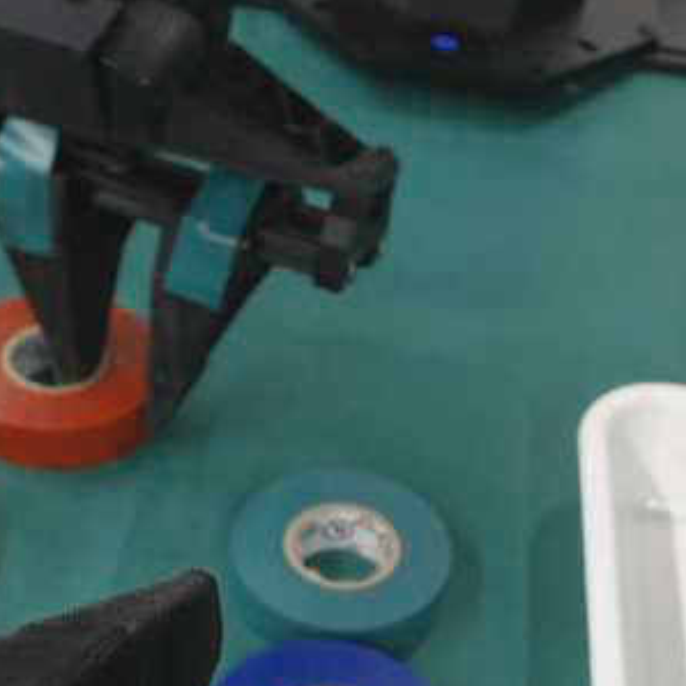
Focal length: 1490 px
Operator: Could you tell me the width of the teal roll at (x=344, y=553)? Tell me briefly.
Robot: Close to 68 millimetres.
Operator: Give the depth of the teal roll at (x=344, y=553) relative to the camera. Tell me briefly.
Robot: Estimated at 487 millimetres.
